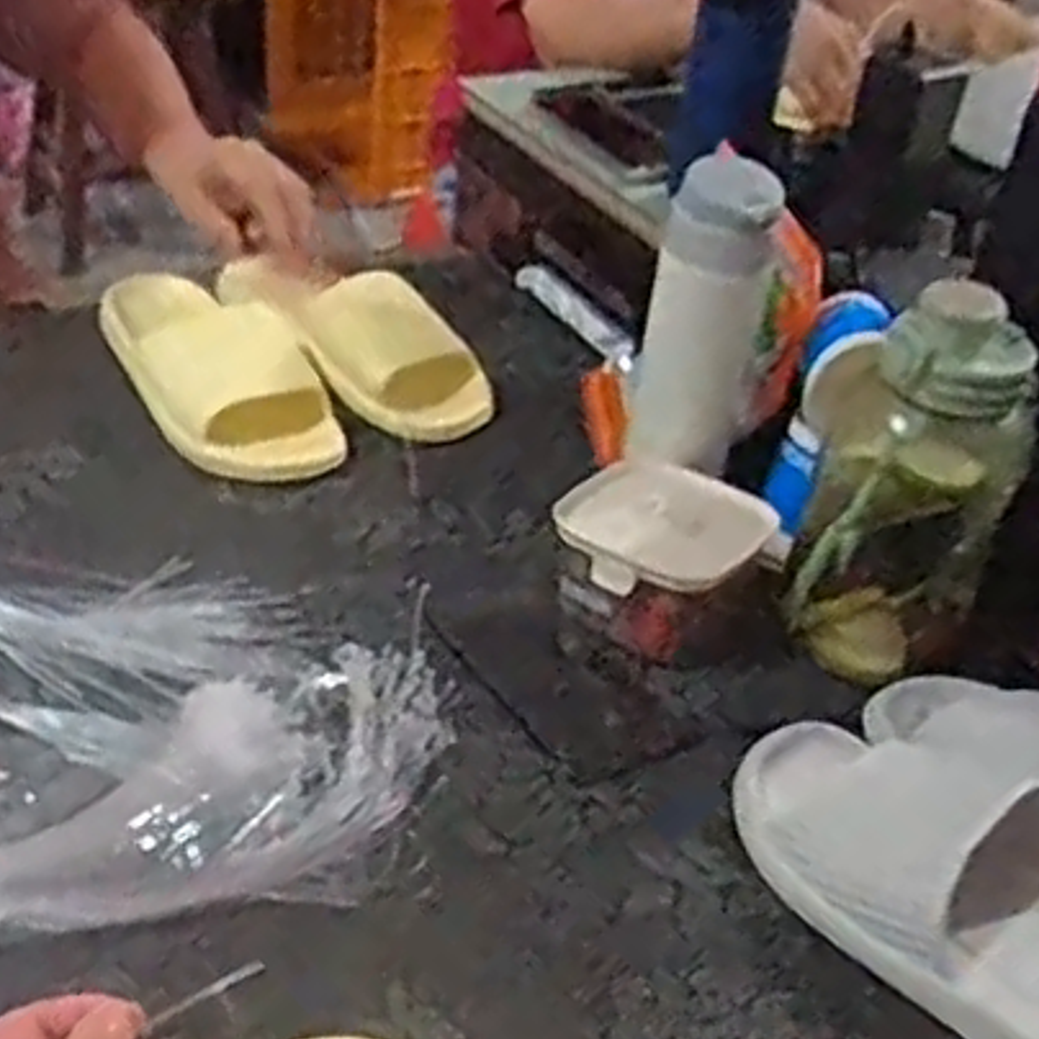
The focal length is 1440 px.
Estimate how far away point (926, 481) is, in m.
0.742
